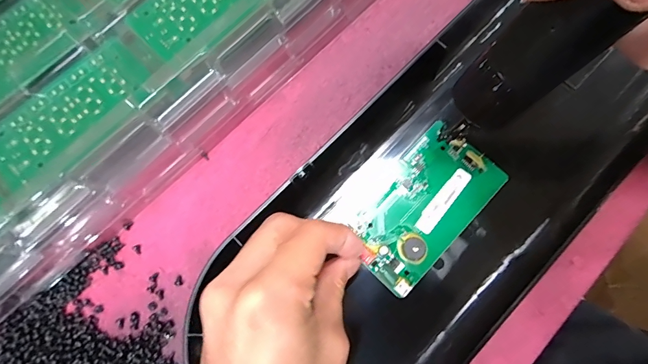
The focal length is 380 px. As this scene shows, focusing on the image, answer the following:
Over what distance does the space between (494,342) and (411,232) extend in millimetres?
82

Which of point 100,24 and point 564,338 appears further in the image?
point 564,338

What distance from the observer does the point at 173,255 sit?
252 mm

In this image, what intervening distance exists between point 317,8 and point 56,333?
276 mm

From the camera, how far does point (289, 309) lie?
0.14 m

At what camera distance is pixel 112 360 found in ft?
0.76

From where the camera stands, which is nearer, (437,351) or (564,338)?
(437,351)

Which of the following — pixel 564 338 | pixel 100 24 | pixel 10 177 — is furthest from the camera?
pixel 564 338

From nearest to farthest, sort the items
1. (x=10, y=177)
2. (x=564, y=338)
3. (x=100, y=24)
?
1. (x=10, y=177)
2. (x=100, y=24)
3. (x=564, y=338)

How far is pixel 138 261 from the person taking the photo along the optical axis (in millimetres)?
252

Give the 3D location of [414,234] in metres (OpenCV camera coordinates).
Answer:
(0.057, 0.033, 0.241)

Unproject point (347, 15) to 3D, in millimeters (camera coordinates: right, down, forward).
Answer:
(18, -128, 290)

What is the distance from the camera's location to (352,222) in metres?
0.25

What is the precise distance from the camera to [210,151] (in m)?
0.27

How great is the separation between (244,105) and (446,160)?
0.482ft

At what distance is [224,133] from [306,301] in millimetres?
160

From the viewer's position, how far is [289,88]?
277 millimetres

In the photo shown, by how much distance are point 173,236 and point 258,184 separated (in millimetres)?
67

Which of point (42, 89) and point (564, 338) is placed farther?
point (564, 338)

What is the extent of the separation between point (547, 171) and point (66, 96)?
0.37 meters

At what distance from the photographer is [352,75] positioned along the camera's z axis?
0.28 m

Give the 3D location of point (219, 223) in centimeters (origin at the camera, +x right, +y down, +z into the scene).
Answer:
(-7.0, 2.8, 25.5)

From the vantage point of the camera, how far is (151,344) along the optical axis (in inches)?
9.30
